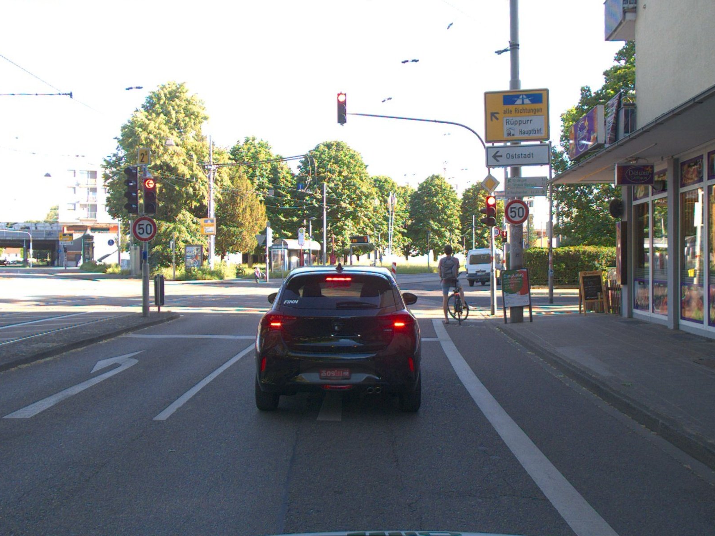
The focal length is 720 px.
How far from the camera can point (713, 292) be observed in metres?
12.2

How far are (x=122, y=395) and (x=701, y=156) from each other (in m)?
10.3

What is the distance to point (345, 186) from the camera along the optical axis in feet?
246

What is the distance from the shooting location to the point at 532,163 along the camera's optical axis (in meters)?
17.4

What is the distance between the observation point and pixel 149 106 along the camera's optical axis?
60690 mm

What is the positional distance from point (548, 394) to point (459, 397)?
107cm

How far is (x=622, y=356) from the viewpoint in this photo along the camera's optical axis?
10213 mm

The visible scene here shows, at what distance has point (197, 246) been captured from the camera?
184ft

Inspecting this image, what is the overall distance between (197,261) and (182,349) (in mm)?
44868

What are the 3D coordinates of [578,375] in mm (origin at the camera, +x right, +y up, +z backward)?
(2901, -1342, -9441)

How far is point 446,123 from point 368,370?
1485 centimetres

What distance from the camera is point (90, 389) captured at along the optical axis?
27.7 feet

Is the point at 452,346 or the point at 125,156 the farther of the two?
the point at 125,156

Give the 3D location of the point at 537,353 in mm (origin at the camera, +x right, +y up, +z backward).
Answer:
(3016, -1352, -12029)

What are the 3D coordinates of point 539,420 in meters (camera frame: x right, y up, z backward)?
(1.78, -1.43, -7.07)

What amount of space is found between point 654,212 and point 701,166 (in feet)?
8.67

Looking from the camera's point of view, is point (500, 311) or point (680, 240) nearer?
point (680, 240)

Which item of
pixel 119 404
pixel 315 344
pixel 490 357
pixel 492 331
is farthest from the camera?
pixel 492 331

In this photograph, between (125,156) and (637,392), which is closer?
(637,392)

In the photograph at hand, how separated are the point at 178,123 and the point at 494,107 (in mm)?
46858

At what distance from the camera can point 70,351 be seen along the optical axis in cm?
1176

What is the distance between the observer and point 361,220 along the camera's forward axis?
77124mm

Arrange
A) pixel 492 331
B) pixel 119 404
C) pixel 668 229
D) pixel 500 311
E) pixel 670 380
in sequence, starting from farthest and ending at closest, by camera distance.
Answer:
pixel 500 311, pixel 492 331, pixel 668 229, pixel 670 380, pixel 119 404
